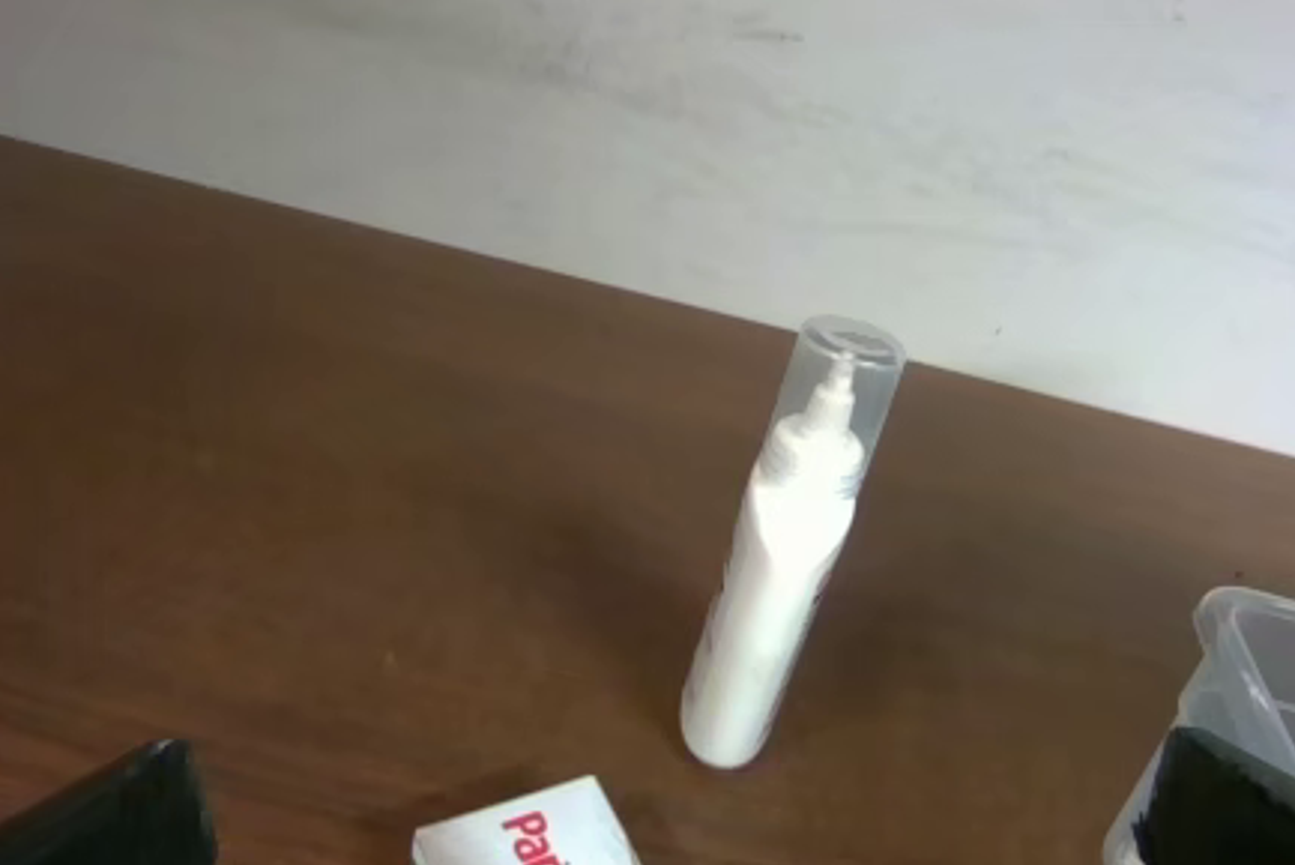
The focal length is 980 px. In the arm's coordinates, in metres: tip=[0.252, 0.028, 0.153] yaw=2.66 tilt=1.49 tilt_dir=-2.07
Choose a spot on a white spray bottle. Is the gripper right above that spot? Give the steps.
White spray bottle: pixel (847, 360)
Where the gripper would land: below the picture
Error right in the picture ~ 0.048 m
Error up in the picture ~ 0.166 m
Picture right, in the arm's axes = (cos(yaw), sin(yaw)) = (cos(2.66), sin(2.66)) = (-0.886, 0.463)
Picture up, in the arm's axes = (-sin(yaw), cos(yaw)) = (-0.463, -0.886)
Move = error right * picture right + error up * picture up = 0.048 * (-0.886, 0.463) + 0.166 * (-0.463, -0.886) = (-0.119, -0.125) m
New position = tip + move = (0.252, 0.028) + (-0.119, -0.125) = (0.133, -0.097) m
Length of the move = sqrt((-0.119)**2 + (-0.125)**2) = 0.173 m
Lined up (within 0.02 m)? 0.173 >= 0.02, so no
